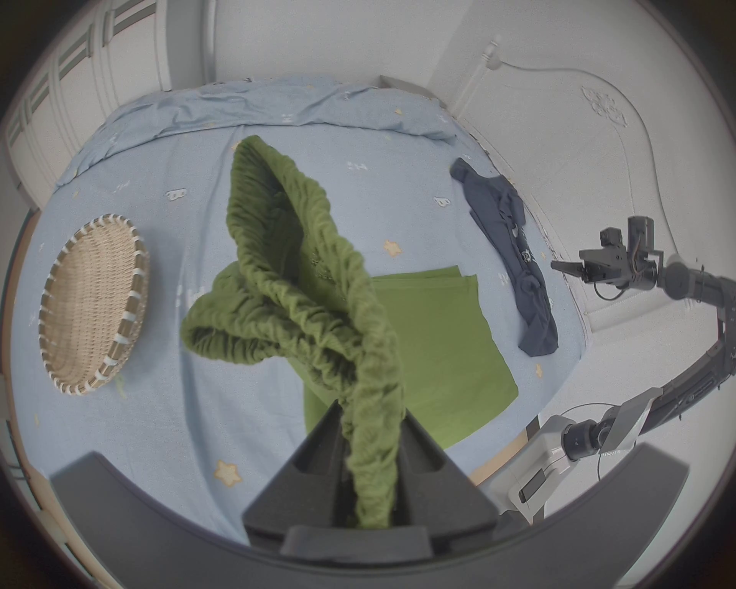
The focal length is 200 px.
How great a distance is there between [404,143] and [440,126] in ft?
0.751

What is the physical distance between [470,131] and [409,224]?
0.986 metres

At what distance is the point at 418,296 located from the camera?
0.328 metres

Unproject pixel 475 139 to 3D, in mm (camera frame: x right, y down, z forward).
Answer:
(558, -806, 781)

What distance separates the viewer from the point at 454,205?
18.98 inches

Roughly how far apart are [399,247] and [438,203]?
0.208 meters

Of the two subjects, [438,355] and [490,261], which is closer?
[438,355]

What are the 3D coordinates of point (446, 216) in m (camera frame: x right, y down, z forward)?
(0.192, -0.192, 0.449)

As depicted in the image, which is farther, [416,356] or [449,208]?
[449,208]

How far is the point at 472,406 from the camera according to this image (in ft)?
0.895

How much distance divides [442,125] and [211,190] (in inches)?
31.86

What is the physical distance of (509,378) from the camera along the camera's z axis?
12.24 inches

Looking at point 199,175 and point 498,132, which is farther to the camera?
point 498,132

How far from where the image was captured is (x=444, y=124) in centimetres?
60.5

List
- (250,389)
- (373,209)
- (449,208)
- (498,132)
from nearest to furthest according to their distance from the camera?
(250,389) < (373,209) < (449,208) < (498,132)

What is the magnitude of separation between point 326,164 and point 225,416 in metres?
0.510

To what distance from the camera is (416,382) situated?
269 mm

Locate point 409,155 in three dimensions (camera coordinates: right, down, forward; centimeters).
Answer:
(12.6, -42.4, 52.0)

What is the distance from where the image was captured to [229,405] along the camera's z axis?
0.664ft

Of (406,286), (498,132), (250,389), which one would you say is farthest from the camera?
(498,132)

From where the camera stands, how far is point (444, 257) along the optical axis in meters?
0.395

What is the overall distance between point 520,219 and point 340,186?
59.7cm

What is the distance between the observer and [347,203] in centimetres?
37.4
